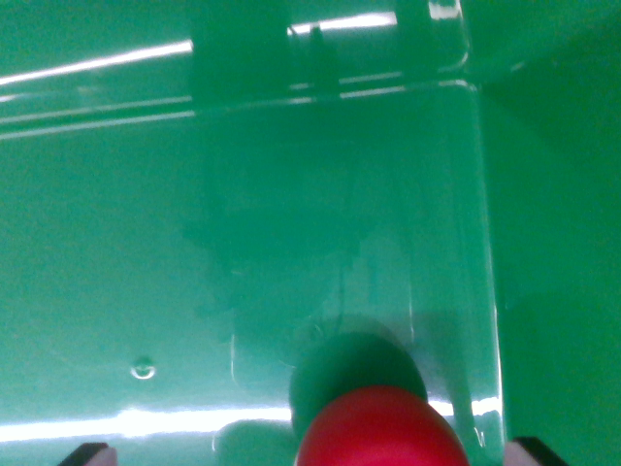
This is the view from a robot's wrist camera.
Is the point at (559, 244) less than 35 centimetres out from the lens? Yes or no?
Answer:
Yes.
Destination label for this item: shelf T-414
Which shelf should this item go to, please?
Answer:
Shelf T-414
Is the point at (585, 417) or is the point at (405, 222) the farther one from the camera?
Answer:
point at (405, 222)
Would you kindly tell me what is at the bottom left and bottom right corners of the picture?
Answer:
Those appear to be the dark tips of the gripper's fingers.
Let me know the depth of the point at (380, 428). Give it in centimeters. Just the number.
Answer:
23.9
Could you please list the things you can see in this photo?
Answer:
I can see a smooth red rounded object, a shiny green surface with raised sides, and two dark gripper tips at the bottom edge.
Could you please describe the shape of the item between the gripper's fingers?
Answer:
The part of it in view is rounded, like a dome or ball.
